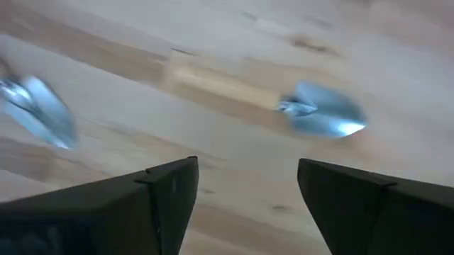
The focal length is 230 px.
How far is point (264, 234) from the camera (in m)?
0.241
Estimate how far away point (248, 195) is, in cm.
23.3
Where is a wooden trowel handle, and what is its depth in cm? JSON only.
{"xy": [206, 80], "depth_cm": 21.1}
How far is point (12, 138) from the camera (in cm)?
22.7
